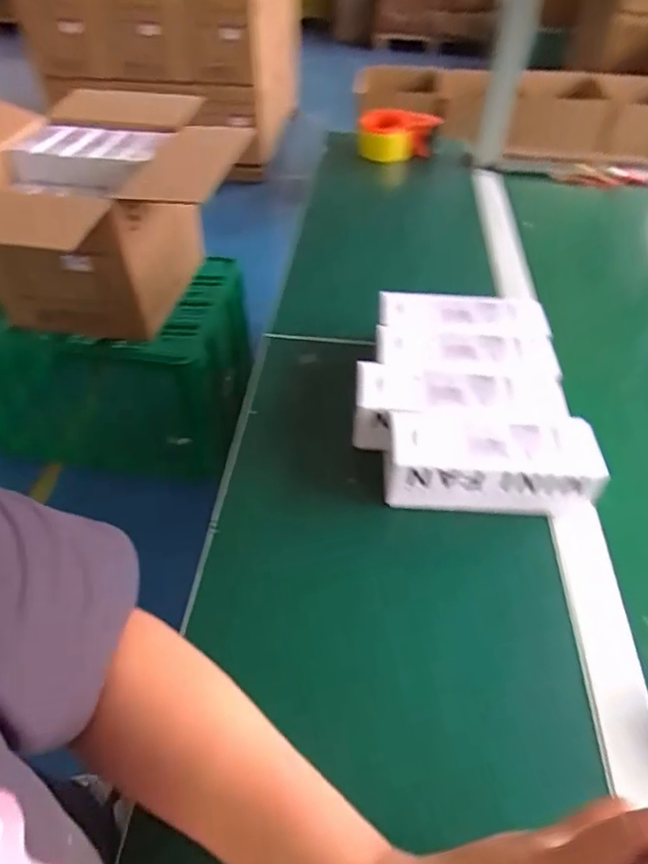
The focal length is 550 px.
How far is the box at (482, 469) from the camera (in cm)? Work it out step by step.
Edge pixels: (383, 461), (607, 468)
Real span ~ 19.9 cm
Span in the image = sqrt((607 - 383)**2 + (468 - 461)**2) = 224 px
Distance from the camera = focal length * real span / span in the image = 550 * 19.9 / 224 = 48.9 cm
